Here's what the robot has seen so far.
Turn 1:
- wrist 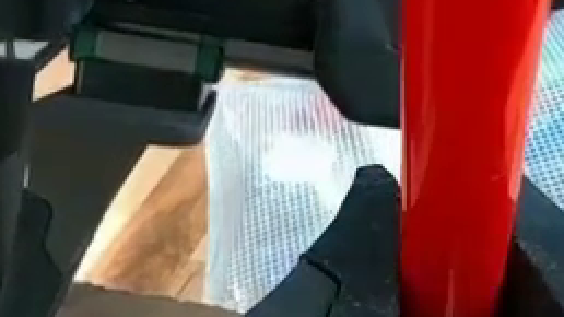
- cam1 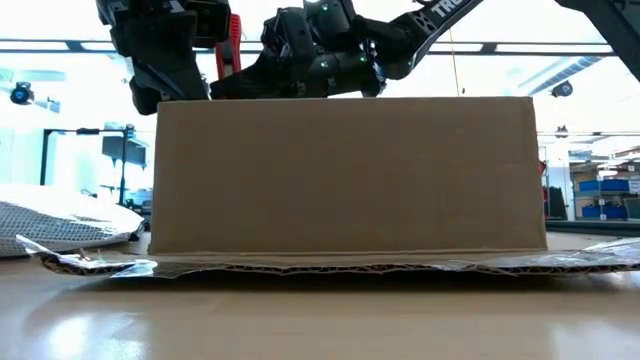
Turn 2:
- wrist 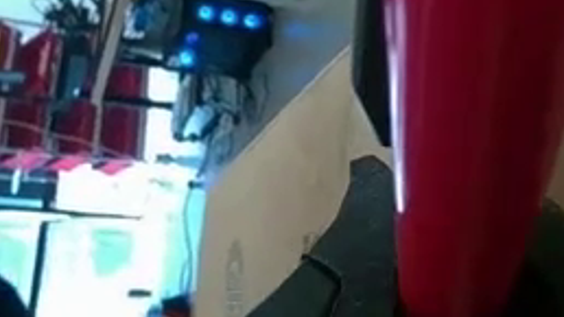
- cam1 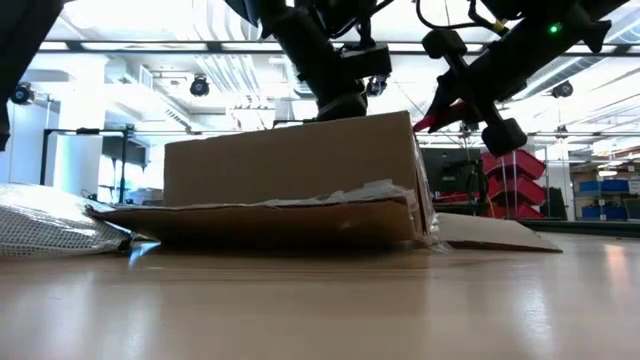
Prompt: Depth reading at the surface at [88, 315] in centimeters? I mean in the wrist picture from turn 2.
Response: About 387.8 cm.

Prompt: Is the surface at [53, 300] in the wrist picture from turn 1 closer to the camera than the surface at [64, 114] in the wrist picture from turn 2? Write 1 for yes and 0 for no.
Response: 1

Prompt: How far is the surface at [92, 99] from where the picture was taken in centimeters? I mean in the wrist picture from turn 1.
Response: About 15.9 cm.

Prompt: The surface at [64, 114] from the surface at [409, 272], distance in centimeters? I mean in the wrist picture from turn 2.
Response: About 383.2 cm.

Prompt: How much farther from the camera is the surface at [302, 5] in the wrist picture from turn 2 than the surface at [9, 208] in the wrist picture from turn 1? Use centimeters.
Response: 306.8 cm.

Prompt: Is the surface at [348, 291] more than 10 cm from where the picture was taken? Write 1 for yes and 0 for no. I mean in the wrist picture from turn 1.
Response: 0

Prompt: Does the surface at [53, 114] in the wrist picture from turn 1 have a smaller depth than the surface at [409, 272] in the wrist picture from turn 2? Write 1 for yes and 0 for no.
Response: 0

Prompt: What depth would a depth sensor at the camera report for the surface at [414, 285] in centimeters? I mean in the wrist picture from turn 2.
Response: About 6.7 cm.

